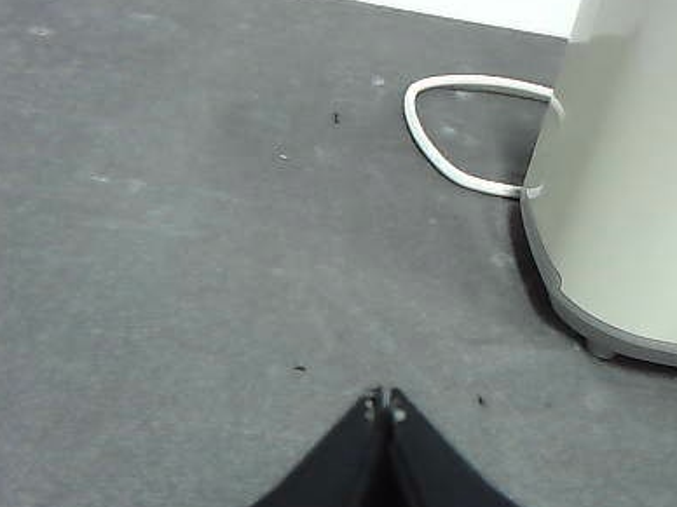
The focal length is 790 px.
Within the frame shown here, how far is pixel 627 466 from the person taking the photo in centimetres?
29.6

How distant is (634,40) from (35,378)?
0.829 ft

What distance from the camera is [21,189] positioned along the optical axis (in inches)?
15.69

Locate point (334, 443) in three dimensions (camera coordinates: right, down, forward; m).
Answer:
(-0.001, 0.026, 0.108)

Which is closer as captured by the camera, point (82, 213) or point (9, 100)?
point (82, 213)

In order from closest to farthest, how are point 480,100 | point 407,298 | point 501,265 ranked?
1. point 407,298
2. point 501,265
3. point 480,100

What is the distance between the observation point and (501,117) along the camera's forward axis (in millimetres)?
564

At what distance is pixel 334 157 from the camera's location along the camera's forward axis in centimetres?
47.3

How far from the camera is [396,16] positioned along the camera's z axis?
726 mm

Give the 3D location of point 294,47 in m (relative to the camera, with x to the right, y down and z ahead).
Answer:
(-0.034, -0.160, 0.620)

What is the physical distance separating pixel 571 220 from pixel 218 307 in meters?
0.16

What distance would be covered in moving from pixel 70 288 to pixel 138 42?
292 mm

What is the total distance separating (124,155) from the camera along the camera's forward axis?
0.44 metres

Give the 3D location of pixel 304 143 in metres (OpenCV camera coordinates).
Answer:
(-0.021, -0.067, 0.484)

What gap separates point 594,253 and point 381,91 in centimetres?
28.5

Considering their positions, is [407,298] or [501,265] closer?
[407,298]

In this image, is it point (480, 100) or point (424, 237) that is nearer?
point (424, 237)

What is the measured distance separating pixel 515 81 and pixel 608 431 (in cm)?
39.0

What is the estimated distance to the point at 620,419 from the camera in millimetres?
316

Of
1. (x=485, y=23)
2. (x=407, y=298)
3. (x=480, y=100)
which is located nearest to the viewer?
(x=407, y=298)

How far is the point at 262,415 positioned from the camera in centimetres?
29.4

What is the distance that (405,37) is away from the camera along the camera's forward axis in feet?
2.23

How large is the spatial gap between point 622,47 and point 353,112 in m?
0.25
